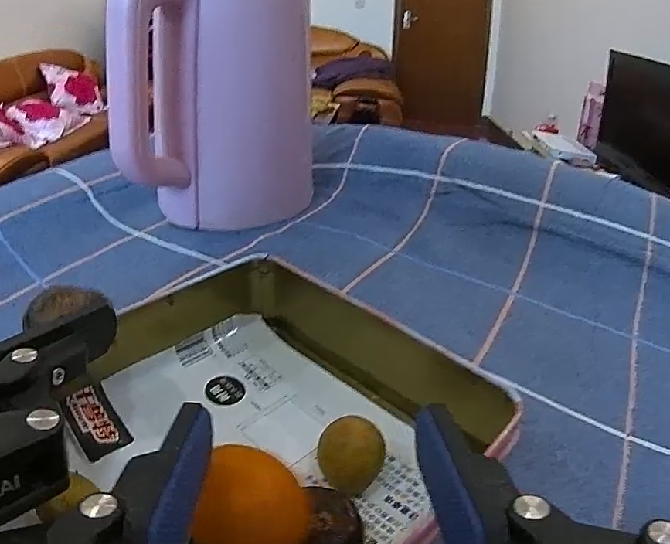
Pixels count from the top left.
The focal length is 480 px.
**Question:** Would you say point [455, 302] is behind the tin located at [382, 368], depth-wise, from the camera's view? Answer yes or no.
**Answer:** yes

**Question:** Verify: point [287, 344] has smaller depth from the camera than point [635, 484]. Answer yes or no.
**Answer:** no

**Question:** I need the depth offset of point [528, 185] relative to point [19, 321], please. Measure in inches.
**Answer:** by 4.1 in

**Question:** Distance from camera: which is greater, point [620, 486] or point [667, 312]?
**Answer:** That would be point [667, 312].

